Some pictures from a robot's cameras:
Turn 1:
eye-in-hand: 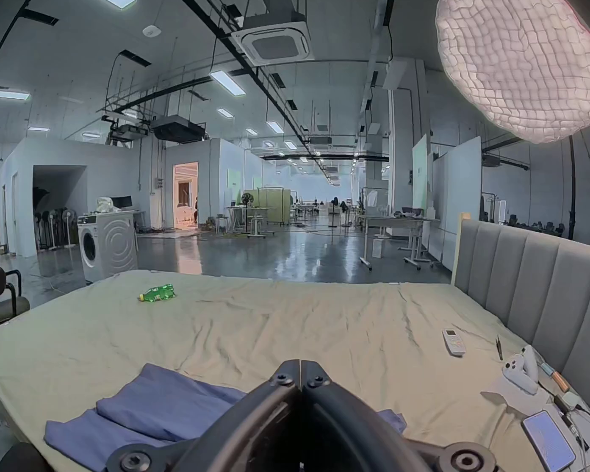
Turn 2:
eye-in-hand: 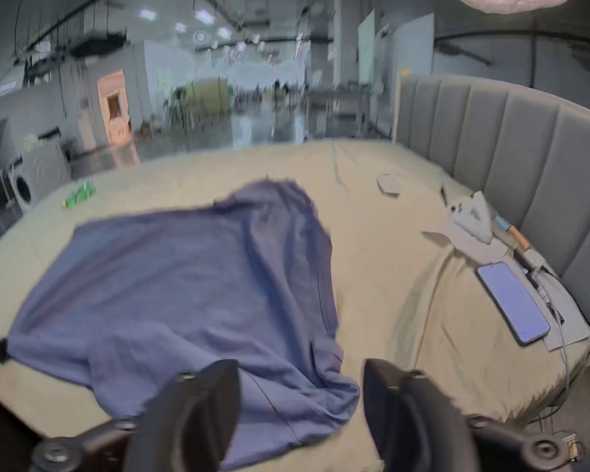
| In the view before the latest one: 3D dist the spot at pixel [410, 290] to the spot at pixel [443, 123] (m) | 7.68 |
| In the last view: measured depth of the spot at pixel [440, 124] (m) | 0.69 |
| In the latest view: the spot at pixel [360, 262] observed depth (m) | 0.37 |
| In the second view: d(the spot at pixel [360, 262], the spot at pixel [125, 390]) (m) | 0.37 |
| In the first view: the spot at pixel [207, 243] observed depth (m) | 5.30 |
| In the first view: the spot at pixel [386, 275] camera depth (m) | 2.90 |
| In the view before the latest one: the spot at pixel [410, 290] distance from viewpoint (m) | 1.05 |
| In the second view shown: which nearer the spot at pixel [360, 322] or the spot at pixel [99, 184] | spot at pixel [360, 322] |
